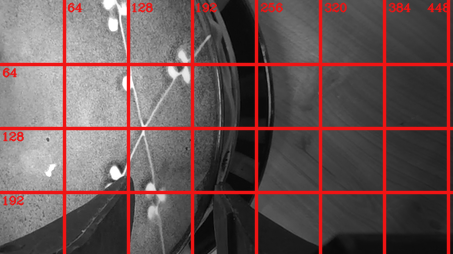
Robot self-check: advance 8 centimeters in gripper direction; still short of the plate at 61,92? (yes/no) no
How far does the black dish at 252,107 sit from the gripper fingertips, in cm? about 5.6 centimeters
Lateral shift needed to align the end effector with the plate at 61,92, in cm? 6.2 centimeters left
